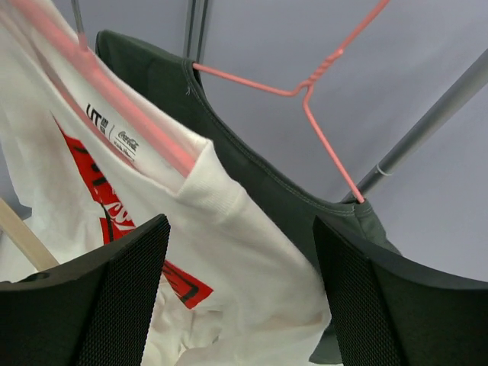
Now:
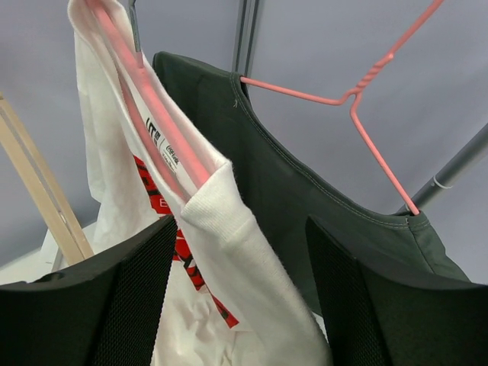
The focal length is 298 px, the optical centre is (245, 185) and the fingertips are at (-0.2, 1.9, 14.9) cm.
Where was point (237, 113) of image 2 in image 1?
[190, 100]
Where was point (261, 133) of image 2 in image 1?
[214, 121]
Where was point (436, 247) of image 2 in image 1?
[378, 232]
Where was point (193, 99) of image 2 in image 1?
[142, 84]
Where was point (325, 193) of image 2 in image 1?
[279, 182]
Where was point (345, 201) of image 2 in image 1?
[298, 190]
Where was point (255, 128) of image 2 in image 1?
[208, 117]
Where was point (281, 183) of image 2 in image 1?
[235, 172]
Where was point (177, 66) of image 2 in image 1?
[124, 48]
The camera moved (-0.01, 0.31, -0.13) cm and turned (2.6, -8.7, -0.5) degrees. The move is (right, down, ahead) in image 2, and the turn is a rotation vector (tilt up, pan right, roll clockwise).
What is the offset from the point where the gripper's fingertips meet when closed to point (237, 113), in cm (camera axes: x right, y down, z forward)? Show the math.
Same point in image 1: (190, 100)
Lens distortion: small
Corrected for the turn = (190, 100) rotated by (-2.6, 8.7, 0.5) degrees = (237, 115)
Shift in y = 115 − 113 = 2 px, too small to triangulate
Estimated depth ≈ 27.2 cm
Right of the camera = (x − centre x) × depth ÷ focal length = (237 − 245) × 27.2 ÷ 298 = -0.7 cm
Down from the camera = (y − centre y) × depth ÷ focal length = (113 − 185) × 27.2 ÷ 298 = -6.6 cm
Offset = (right, down, depth) − fingertips = (-0.7, -6.6, 27.2) − (-0.2, 1.9, 14.9) = (-0.5, -8.5, 12.3) cm
Is that point where the fingertips would close? no
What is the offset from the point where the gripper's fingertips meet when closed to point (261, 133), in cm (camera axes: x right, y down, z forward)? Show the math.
Same point in image 1: (214, 121)
Lens distortion: small
Corrected for the turn = (214, 121) rotated by (-2.6, 8.7, 0.5) degrees = (260, 135)
Shift in y = 135 − 133 = 2 px, too small to triangulate
Estimated depth ≈ 26.8 cm
Right of the camera = (x − centre x) × depth ÷ focal length = (261 − 245) × 26.8 ÷ 298 = 1.4 cm
Down from the camera = (y − centre y) × depth ÷ focal length = (133 − 185) × 26.8 ÷ 298 = -4.7 cm
Offset = (right, down, depth) − fingertips = (1.4, -4.7, 26.8) − (-0.2, 1.9, 14.9) = (1.6, -6.6, 11.9) cm
Is that point where the fingertips would close? no
